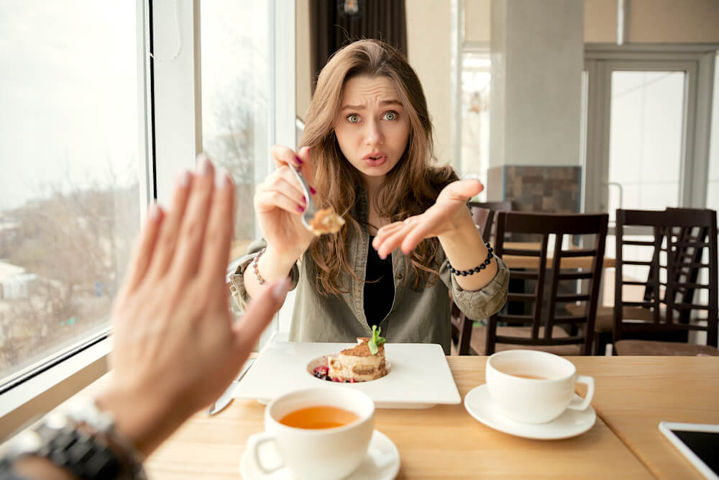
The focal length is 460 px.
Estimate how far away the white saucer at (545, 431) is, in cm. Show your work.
Edges: (463, 401), (592, 427)
Physical size ≈ 18.9 cm
Size in pixels = sqrt((592 - 463)^2 + (427 - 401)^2) = 132 px
Distance from the camera = focal length * physical size / size in pixels = 460 * 18.9 / 132 = 65.9 cm
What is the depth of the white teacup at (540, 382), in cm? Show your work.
Edges: (485, 382), (595, 389)
Physical size ≈ 15.2 cm
Size in pixels = sqrt((595 - 485)^2 + (389 - 382)^2) = 110 px
Distance from the camera = focal length * physical size / size in pixels = 460 * 15.2 / 110 = 63.6 cm
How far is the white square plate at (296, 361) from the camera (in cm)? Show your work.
Edges: (235, 388), (459, 393)
Physical size ≈ 39.2 cm
Size in pixels = sqrt((459 - 235)^2 + (393 - 388)^2) = 224 px
Distance from the camera = focal length * physical size / size in pixels = 460 * 39.2 / 224 = 80.5 cm
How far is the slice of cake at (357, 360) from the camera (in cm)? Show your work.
Edges: (327, 360), (386, 360)
Physical size ≈ 10.7 cm
Size in pixels = 386 - 327 = 59 px
Distance from the camera = focal length * physical size / size in pixels = 460 * 10.7 / 59 = 83.4 cm
